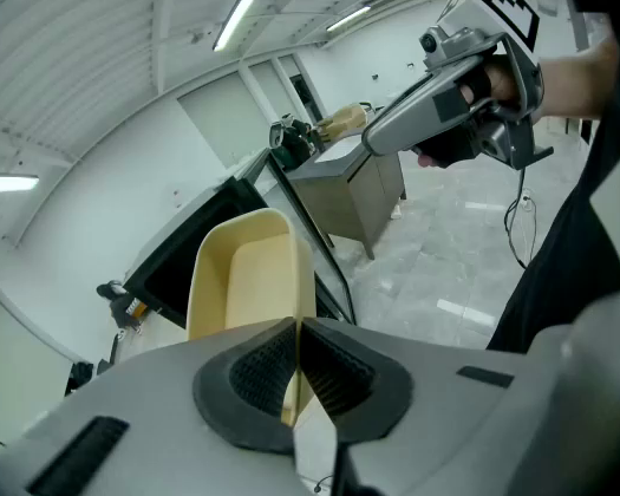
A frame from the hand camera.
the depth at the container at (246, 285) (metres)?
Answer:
0.17
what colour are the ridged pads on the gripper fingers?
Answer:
black
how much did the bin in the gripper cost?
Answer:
can't tell from the photo
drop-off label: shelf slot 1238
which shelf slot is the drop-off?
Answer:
slot 1238
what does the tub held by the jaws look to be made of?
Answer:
plastic, by the look of it
